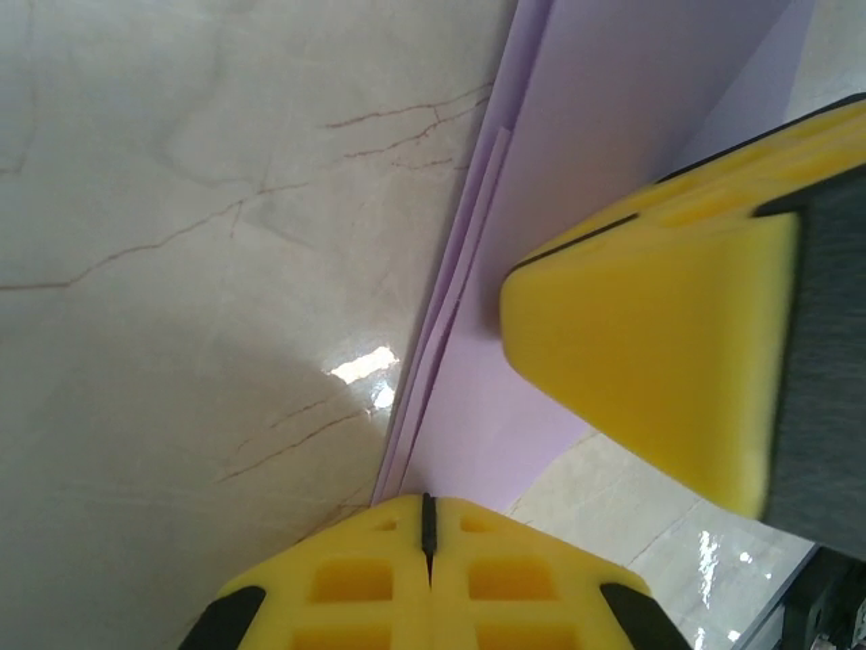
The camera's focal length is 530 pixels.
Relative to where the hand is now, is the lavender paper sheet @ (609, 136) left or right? right
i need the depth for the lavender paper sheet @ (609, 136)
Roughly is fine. 10cm
